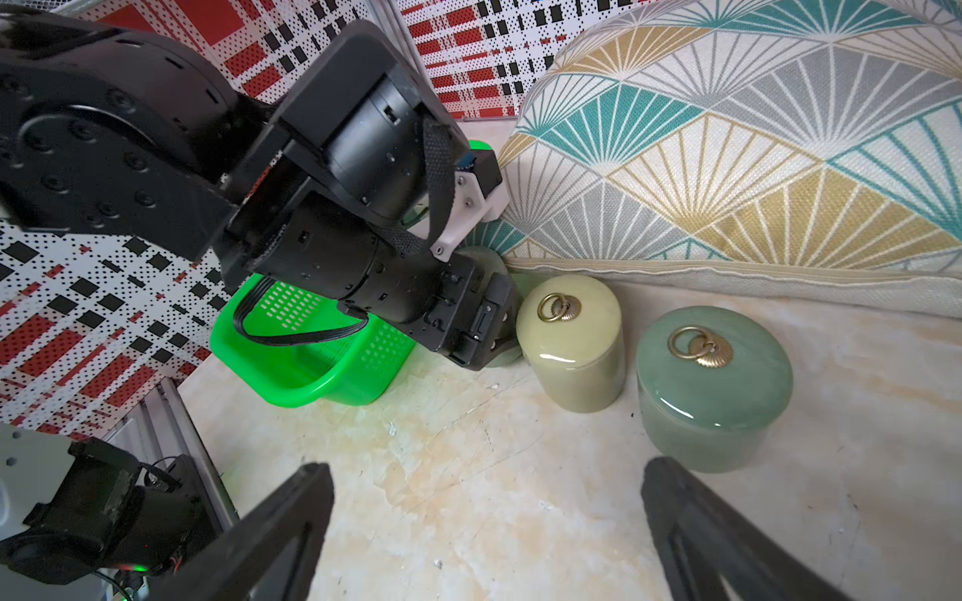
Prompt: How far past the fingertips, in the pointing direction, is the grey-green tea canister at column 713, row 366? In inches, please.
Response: About 3.7 inches along the axis.

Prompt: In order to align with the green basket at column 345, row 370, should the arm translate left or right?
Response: Going by the photo, left.

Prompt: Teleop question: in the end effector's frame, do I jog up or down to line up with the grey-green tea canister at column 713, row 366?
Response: In the gripper's frame, pointing straight at the grey-green tea canister at column 713, row 366 requires the gripper to move down.

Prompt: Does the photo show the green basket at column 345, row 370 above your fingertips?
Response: Yes.

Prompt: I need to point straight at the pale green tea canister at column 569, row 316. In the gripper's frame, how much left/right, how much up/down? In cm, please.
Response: The alignment correction needed for the pale green tea canister at column 569, row 316 in the end effector's frame is 6.3 centimetres right and 3.5 centimetres down.

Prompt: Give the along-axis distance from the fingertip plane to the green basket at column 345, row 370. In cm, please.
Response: Approximately 17.6 centimetres.

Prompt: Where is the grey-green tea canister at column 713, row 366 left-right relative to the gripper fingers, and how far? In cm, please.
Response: I'd say 13.3 centimetres right.

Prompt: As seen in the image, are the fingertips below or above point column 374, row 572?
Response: The fingertips appear above point column 374, row 572 in the image.

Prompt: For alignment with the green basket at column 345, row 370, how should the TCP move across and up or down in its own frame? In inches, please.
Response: Aligning the claw with the green basket at column 345, row 370 in the tool frame takes 4.8 inches left and 4.0 inches down.

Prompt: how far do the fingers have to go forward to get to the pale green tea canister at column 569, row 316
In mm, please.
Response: 153 millimetres ahead.

